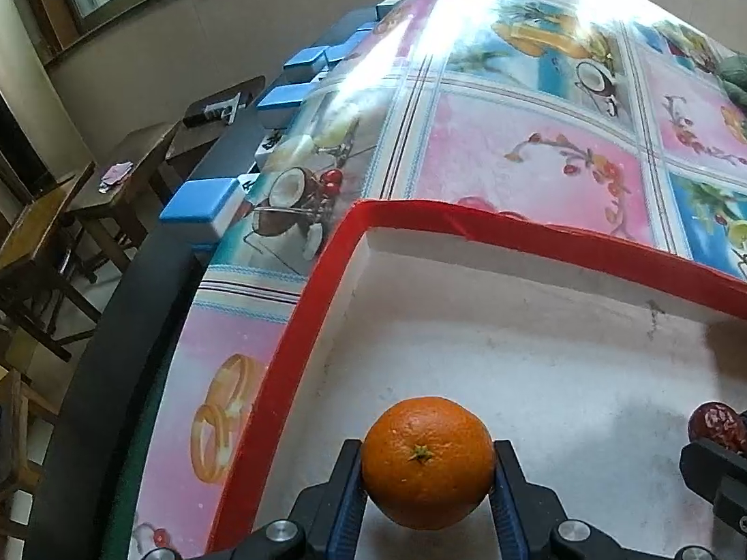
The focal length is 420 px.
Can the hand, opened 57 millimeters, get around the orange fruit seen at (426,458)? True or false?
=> true
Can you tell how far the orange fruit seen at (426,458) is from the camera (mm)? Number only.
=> 98
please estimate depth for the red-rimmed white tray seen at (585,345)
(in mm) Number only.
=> 156
